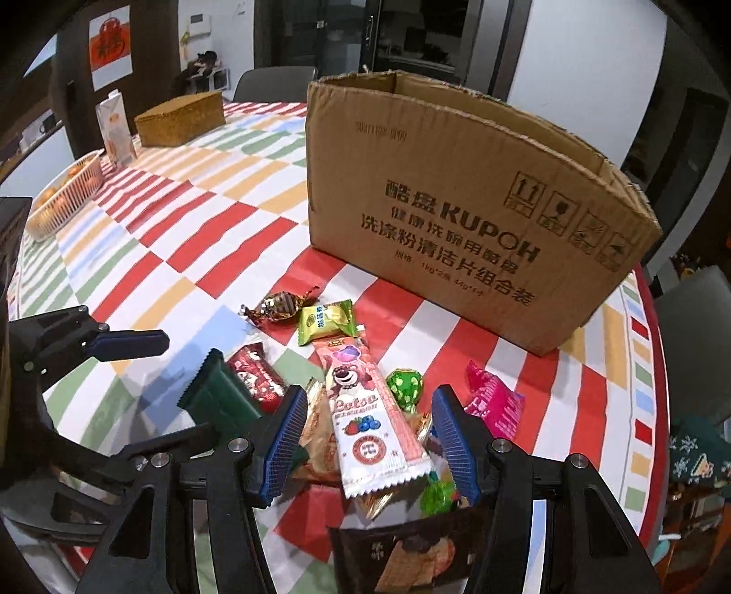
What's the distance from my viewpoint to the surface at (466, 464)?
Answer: 2.9 in
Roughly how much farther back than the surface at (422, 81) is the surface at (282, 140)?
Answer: 8.4 in
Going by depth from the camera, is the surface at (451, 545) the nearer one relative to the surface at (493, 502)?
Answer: no
